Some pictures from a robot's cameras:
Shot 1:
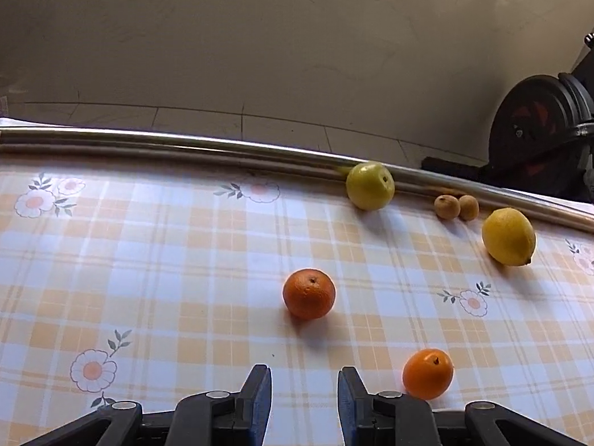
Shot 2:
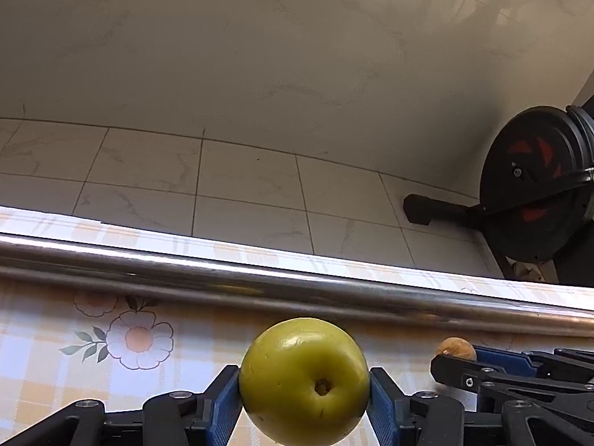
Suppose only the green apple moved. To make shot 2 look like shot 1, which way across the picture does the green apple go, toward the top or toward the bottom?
toward the top

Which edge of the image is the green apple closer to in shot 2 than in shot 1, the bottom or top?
bottom

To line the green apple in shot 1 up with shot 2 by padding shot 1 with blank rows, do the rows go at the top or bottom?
top

